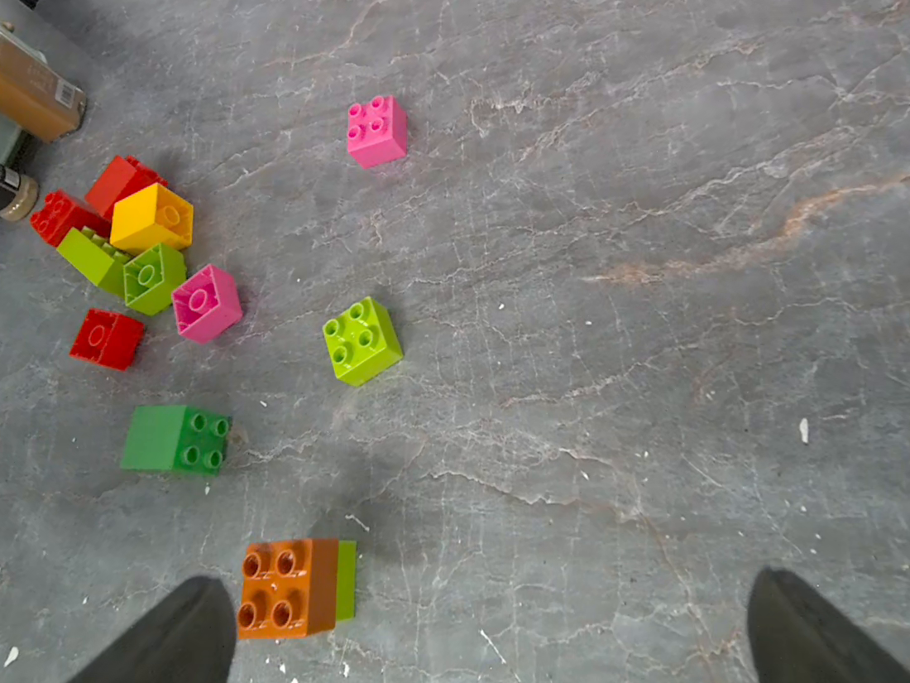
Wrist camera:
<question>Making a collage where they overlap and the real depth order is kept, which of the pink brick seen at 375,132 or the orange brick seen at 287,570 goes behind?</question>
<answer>the pink brick</answer>
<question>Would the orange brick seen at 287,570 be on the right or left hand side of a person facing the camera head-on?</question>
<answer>right</answer>
